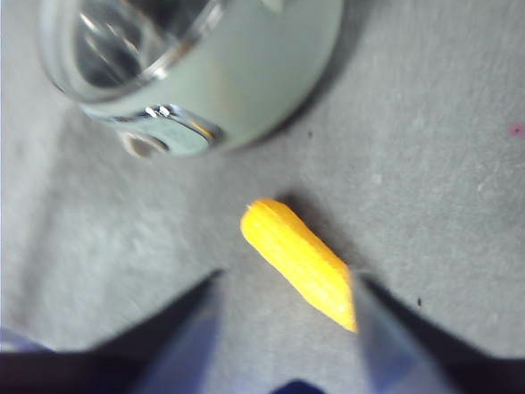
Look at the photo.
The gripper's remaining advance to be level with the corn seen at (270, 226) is 18.6 centimetres.
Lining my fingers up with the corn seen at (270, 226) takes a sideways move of 1.8 centimetres left.
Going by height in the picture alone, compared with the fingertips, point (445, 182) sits higher.
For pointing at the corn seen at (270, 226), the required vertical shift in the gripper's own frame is down.
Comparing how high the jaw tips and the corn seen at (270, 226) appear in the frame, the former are lower.
